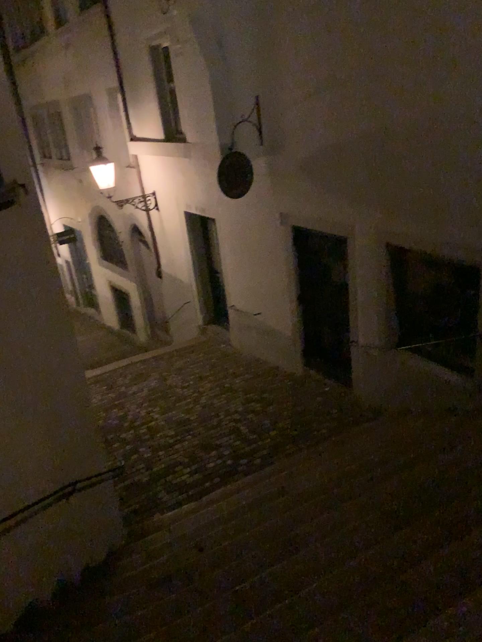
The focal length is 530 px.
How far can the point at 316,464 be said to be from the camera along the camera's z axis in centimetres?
493

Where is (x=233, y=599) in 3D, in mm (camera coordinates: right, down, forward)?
(-34, 1525, 2832)

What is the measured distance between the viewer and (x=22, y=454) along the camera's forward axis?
3.38m

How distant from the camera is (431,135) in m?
4.62

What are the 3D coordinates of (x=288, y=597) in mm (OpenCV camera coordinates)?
(241, 1398, 2619)

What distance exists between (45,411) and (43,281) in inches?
35.0

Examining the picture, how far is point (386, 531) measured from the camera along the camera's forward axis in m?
2.99

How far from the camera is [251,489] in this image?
4754 millimetres

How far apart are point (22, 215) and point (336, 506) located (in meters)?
2.90

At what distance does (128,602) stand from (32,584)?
2.10ft

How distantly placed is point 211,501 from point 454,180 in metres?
3.59

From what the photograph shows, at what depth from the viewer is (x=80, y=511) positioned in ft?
13.1

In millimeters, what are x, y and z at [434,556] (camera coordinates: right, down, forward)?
(901, 1126, 2459)

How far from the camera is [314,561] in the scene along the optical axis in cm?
294

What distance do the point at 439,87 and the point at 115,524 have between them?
179 inches

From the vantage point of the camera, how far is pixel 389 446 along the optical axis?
4.74m

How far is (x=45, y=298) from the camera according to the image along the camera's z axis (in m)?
3.63
